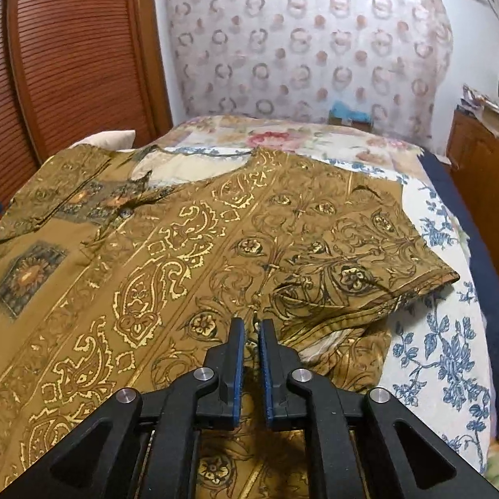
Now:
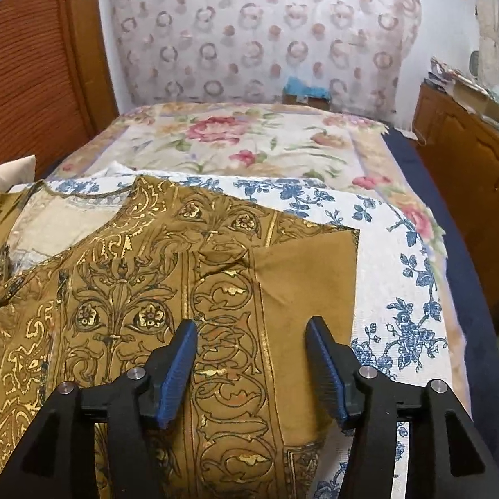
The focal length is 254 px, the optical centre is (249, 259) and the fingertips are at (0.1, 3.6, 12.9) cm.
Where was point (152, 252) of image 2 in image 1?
[280, 182]
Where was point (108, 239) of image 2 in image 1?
[247, 173]
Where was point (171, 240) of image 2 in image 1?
[291, 177]
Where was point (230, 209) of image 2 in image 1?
[324, 168]
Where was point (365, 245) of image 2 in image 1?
[404, 193]
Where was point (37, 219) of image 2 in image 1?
[163, 165]
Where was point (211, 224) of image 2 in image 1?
[314, 174]
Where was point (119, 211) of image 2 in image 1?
[246, 163]
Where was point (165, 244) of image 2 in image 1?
[287, 179]
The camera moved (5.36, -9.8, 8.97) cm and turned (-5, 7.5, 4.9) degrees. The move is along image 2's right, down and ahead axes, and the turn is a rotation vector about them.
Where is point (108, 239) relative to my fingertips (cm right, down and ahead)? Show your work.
Same point in image 1: (247, 173)
Lens distortion: too large to triangulate
Depth by eye ≈ 16.0 cm
Right of the camera ≈ -10.0 cm
Down from the camera ≈ -1.4 cm
Offset = (right, down, depth) - fingertips = (-10.0, -1.4, 16.0) - (0.1, 3.6, 12.9) = (-10.1, -5.0, 3.1) cm
Is that point where the fingertips would close? no
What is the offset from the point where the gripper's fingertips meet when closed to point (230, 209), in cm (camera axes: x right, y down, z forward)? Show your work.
Same point in image 1: (324, 168)
Lens distortion: too large to triangulate
Depth by eye ≈ 17.6 cm
Right of the camera = (x - centre x) · depth / focal length = (230 - 249) · 17.6 / 254 = -1.3 cm
Down from the camera = (y - centre y) · depth / focal length = (209 - 259) · 17.6 / 254 = -3.5 cm
Offset = (right, down, depth) - fingertips = (-1.3, -3.5, 17.6) - (0.1, 3.6, 12.9) = (-1.4, -7.1, 4.7) cm
Is that point where the fingertips would close? no
